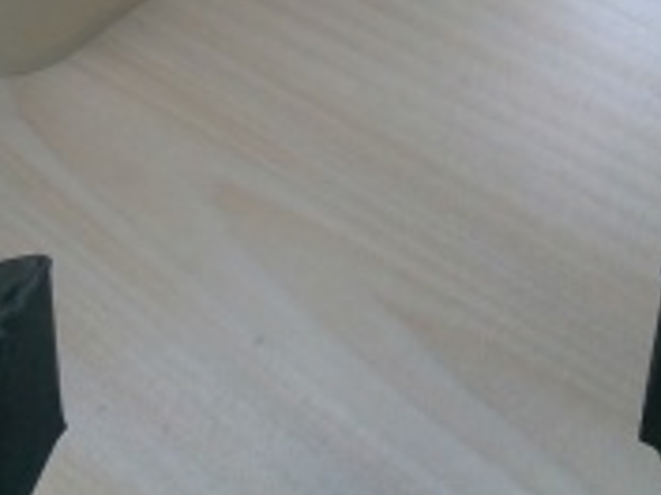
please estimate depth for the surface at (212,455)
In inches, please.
6.2 inches
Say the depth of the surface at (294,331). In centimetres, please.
17.3 centimetres
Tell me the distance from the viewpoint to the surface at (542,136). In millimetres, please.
206 millimetres
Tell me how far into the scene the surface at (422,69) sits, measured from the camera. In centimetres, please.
21.6 centimetres
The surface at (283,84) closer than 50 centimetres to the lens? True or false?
true
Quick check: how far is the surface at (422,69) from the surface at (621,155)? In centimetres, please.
5.4 centimetres
